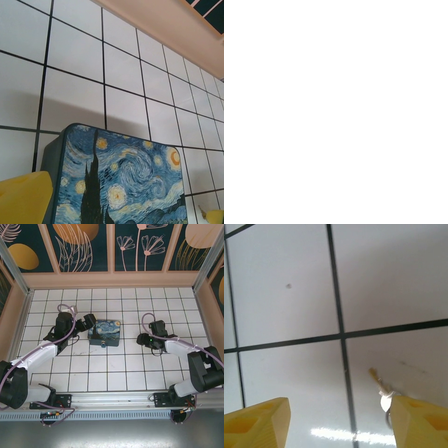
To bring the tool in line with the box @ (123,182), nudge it left.
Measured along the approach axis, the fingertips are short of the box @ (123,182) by 2.9 in.
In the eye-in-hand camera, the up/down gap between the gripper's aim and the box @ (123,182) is 3.1 in down.
